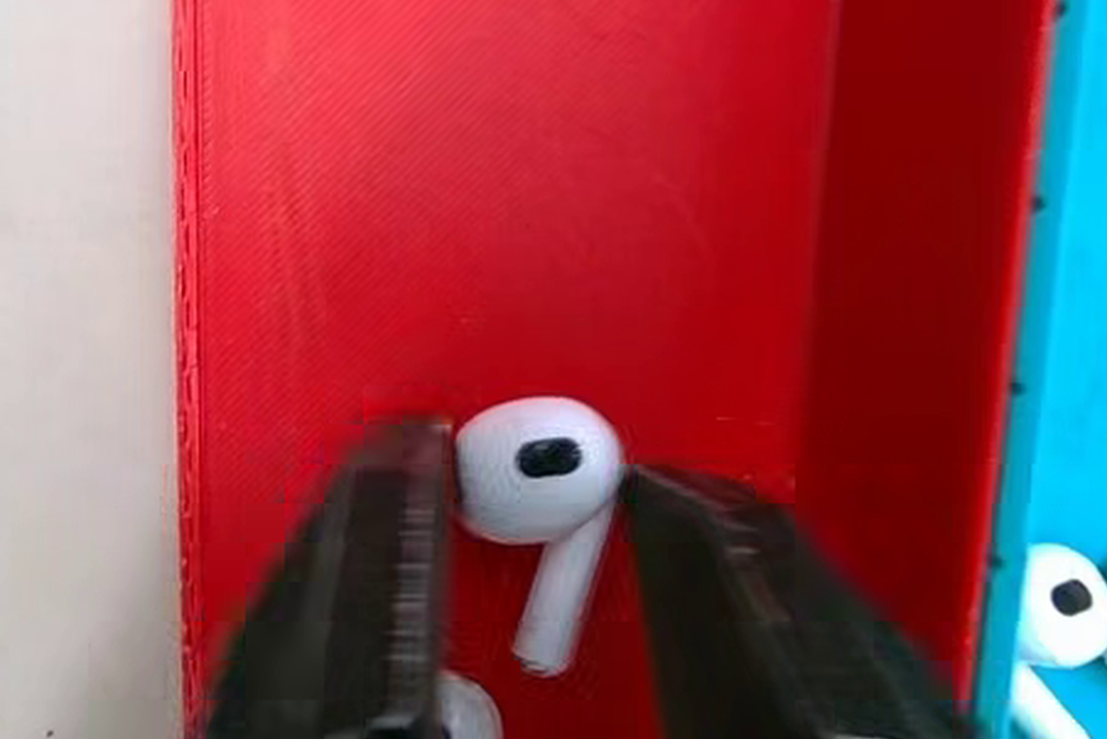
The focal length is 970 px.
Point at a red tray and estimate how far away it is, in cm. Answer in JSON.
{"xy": [646, 128], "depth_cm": 11.5}
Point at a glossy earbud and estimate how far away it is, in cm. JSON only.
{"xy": [1066, 607], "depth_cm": 13.2}
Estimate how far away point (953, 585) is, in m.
0.10
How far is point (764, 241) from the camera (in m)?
0.12
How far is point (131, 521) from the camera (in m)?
0.11
